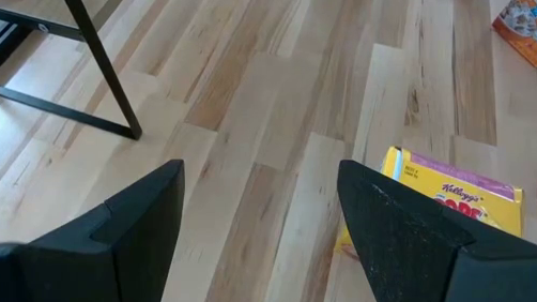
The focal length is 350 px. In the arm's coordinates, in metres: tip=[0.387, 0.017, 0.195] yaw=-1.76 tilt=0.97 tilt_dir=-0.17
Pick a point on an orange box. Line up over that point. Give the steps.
Orange box: pixel (535, 21)
Spot straight below the gripper: (255, 289)
Offset right in the image ≈ 0.314 m
Offset up in the image ≈ 0.256 m
Image right, in the arm's axes = (cos(yaw), sin(yaw)) = (cos(-1.76), sin(-1.76)) = (-0.188, -0.982)
Image up, in the arm's axes = (-sin(yaw), cos(yaw)) = (0.982, -0.188)
Move = offset right × image right + offset up × image up = 0.314 × (-0.188, -0.982) + 0.256 × (0.982, -0.188) = (0.192, -0.356) m
Target = tip + move = (0.387, 0.017) + (0.192, -0.356) = (0.579, -0.339) m
Distance to move = √(0.192² + (-0.356)²) = 0.404 m
Already lined up (within 0.02 m)? 0.404 ≥ 0.02, so no
